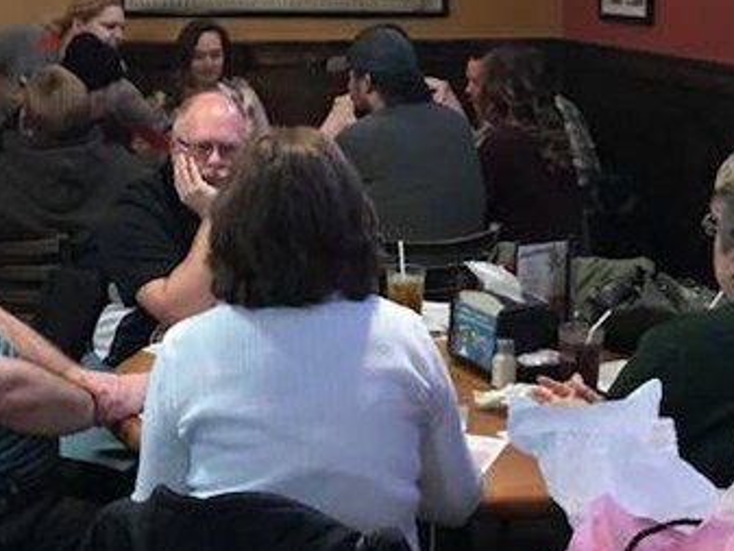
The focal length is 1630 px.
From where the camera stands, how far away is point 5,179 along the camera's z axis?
151 inches

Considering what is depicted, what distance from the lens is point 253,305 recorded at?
2123mm

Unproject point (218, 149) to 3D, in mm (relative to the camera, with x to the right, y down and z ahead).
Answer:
(-288, -246, 3169)

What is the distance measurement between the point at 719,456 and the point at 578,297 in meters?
1.23

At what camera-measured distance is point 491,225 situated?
15.1 ft

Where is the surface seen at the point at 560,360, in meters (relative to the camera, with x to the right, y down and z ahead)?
(0.35, 0.15, 2.92)

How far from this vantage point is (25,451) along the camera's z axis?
8.52 ft

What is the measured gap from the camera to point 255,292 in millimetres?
2121

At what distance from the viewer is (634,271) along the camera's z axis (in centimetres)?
352

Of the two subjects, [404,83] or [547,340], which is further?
[404,83]

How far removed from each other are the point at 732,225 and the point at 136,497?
92 cm

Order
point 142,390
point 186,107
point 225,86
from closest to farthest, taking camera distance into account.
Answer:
point 142,390 → point 186,107 → point 225,86

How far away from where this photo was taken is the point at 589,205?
5333 mm

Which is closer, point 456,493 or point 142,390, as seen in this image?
point 456,493

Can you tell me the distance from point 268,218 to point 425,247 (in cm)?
151

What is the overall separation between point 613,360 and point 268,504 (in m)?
1.43

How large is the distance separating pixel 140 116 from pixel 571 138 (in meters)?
1.36

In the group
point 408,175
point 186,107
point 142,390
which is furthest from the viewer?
point 408,175

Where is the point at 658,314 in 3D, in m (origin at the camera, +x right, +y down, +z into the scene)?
(0.58, 0.08, 3.22)

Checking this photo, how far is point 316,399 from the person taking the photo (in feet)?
6.72

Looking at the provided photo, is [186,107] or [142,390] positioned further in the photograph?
[186,107]

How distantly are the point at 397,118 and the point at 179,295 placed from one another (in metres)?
1.34

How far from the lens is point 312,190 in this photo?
2.19 metres
